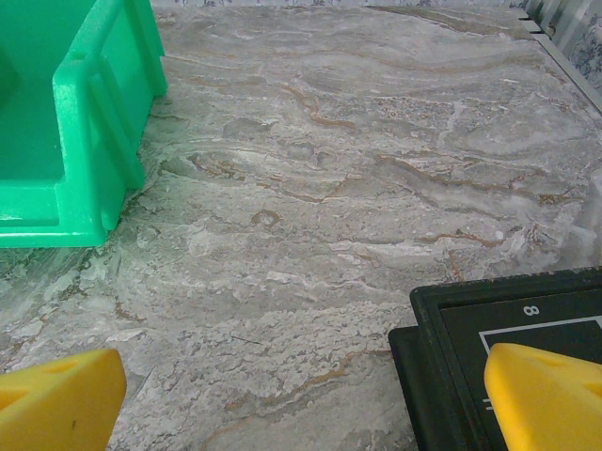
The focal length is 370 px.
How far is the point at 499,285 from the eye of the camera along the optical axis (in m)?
0.13

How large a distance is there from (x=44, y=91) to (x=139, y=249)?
0.16 metres

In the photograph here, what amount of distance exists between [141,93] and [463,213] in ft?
0.67

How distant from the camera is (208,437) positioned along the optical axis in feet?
0.44

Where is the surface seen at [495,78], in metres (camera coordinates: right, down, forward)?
(0.150, -0.115, 0.282)

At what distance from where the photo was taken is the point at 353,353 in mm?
155

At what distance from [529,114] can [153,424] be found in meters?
0.29

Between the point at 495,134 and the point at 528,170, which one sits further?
the point at 495,134

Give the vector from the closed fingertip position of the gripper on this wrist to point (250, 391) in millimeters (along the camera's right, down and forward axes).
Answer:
(-22, 30, 52)

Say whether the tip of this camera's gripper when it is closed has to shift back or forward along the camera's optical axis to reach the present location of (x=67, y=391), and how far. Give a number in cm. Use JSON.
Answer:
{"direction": "back", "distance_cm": 2.0}

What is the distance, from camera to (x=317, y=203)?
204 millimetres

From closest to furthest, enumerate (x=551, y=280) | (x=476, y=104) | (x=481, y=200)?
1. (x=551, y=280)
2. (x=481, y=200)
3. (x=476, y=104)

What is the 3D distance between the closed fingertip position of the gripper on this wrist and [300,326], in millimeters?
69

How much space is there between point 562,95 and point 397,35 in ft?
0.46

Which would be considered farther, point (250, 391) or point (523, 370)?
point (250, 391)

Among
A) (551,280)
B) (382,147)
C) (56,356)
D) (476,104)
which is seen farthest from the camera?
(476,104)

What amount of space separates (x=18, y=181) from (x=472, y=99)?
278mm

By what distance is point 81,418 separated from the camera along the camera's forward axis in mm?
77

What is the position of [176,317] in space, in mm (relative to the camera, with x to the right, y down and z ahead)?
(-56, 41, 164)

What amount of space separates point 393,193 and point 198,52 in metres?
0.21

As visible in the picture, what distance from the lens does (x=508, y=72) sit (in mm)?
288

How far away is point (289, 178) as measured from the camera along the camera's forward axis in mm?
216

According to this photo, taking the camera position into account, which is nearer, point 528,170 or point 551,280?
point 551,280

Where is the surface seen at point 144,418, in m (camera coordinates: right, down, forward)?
(-0.060, 0.074, 0.139)

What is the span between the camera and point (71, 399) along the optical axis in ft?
0.24

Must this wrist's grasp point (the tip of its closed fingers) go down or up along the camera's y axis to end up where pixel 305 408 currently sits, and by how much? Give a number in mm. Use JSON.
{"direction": "down", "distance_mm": 35}

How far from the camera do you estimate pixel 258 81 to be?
0.28 metres
